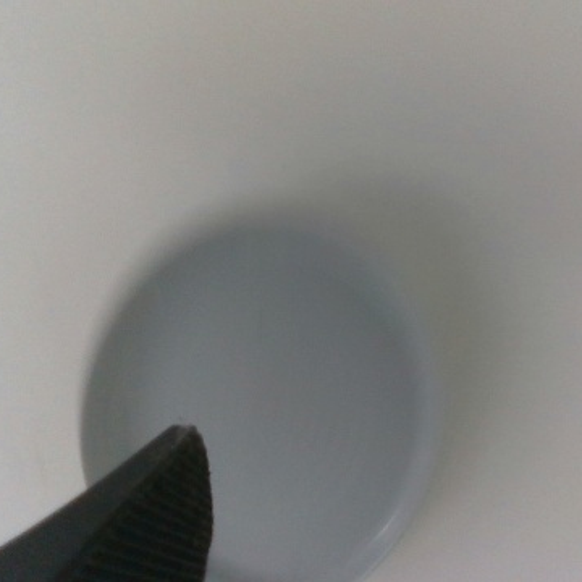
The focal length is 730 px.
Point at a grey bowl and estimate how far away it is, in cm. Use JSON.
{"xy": [264, 346], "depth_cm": 40.0}
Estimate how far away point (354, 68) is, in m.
0.428
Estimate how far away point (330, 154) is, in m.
0.421
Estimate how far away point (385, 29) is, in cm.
42.7
